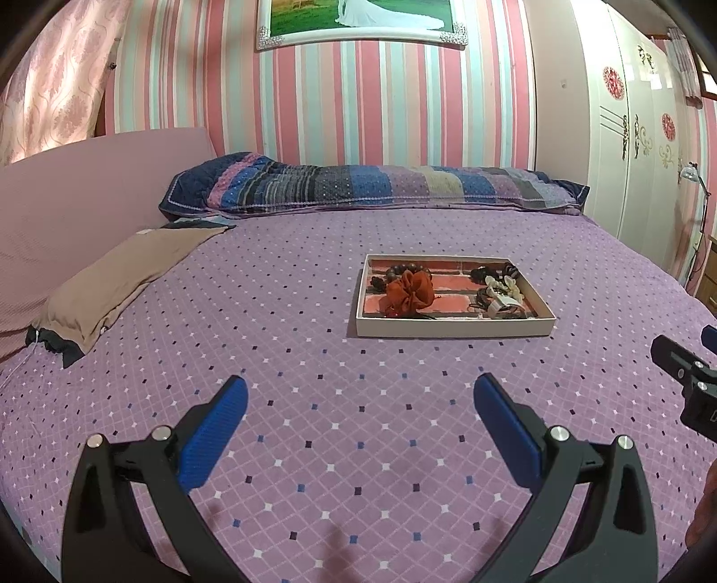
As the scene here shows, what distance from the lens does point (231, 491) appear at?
7.81 inches

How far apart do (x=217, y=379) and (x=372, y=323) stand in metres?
0.238

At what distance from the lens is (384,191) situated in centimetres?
111.6

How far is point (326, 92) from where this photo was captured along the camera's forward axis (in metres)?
1.407

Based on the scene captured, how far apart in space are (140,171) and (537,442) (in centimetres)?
149.7

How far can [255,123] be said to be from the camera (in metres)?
1.496

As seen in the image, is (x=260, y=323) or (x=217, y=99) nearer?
(x=260, y=323)

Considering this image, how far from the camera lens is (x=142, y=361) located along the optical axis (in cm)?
34.9

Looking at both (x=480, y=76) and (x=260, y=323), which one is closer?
(x=260, y=323)

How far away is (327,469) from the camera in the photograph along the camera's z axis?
0.231 m

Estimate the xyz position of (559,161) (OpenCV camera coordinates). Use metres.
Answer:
(1.286, -0.853, 1.270)

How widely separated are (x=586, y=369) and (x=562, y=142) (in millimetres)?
1666

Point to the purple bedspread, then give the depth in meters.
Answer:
[287, 314], 0.478 meters

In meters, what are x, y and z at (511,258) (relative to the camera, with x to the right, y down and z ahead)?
(0.408, -0.097, 0.656)

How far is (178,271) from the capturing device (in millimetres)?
656

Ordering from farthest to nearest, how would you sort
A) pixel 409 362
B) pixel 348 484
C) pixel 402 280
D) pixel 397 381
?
1. pixel 402 280
2. pixel 409 362
3. pixel 397 381
4. pixel 348 484

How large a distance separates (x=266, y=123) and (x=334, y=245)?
4.407ft

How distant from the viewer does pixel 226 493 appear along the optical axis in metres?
0.195
